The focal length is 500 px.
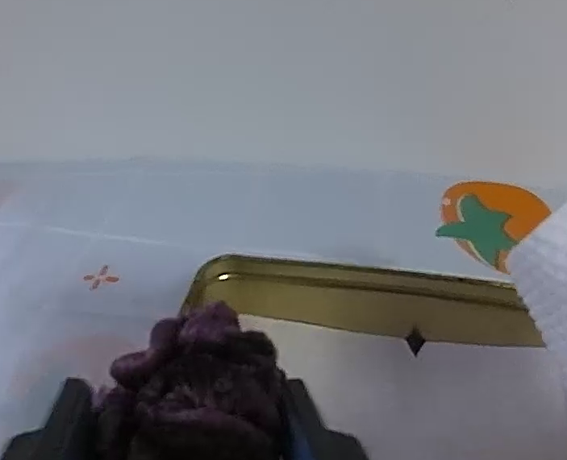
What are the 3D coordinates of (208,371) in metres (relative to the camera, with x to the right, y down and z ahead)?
(-0.016, 0.031, 0.105)

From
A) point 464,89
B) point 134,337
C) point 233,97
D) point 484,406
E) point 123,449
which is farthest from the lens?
point 233,97

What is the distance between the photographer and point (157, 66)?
0.323 metres

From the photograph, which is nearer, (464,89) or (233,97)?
(464,89)

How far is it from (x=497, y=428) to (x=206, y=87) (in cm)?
27.3

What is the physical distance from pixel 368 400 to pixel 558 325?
107 mm

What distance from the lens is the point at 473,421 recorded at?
188mm

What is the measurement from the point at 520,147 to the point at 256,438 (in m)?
0.305

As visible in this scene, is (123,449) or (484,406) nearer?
(123,449)

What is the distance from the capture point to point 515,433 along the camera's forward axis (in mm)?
182

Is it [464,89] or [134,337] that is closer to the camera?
[134,337]

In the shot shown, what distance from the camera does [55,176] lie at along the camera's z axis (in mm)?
355

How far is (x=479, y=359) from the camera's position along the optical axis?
0.210 metres

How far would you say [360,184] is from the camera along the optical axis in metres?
0.337

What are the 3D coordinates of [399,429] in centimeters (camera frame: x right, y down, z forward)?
(5.1, 8.0, 18.8)

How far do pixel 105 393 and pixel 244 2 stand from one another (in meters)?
0.259

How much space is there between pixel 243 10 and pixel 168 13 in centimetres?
4.9

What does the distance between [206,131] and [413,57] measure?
0.157 meters

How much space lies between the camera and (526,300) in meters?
0.115

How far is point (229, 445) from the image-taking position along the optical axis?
0.310 ft

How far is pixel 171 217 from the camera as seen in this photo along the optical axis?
310 millimetres

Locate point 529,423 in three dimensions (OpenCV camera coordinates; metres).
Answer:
(0.111, 0.079, 0.184)

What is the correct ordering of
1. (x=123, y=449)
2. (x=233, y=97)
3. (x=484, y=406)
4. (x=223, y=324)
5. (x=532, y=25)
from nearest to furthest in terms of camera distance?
1. (x=123, y=449)
2. (x=223, y=324)
3. (x=484, y=406)
4. (x=532, y=25)
5. (x=233, y=97)
